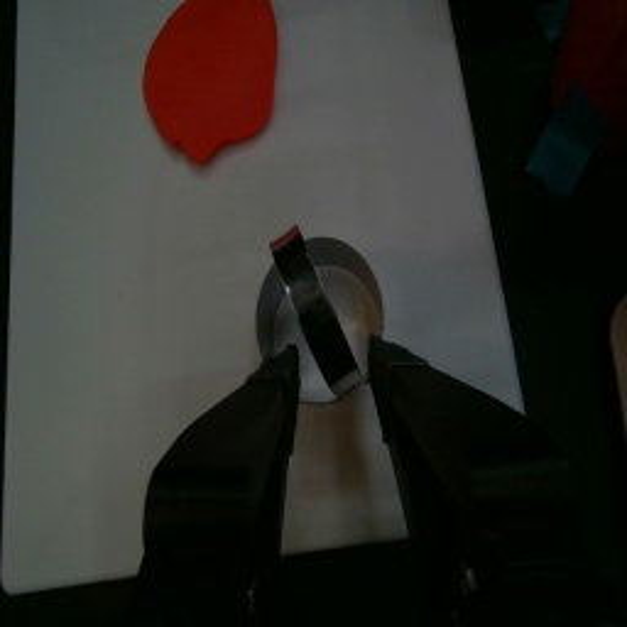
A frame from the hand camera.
Query: How much further from the lens than the spot at x=378, y=378 is the spot at x=116, y=69?
Result: ~108 mm
Query: the depth at the spot at x=478, y=194?
Result: ~198 mm
Query: What depth does the camera see the spot at x=40, y=527 at?
Result: ~200 mm
Query: What's the camera depth reading for the spot at x=393, y=295?
Result: ~195 mm
Query: what depth is the spot at x=67, y=432 at
Result: ~206 mm
Query: Camera distance of the spot at x=544, y=143?
Result: ~201 mm
Query: Based on this photo, what's the distance between the spot at x=378, y=378 and the spot at x=393, y=295?
Result: ~71 mm
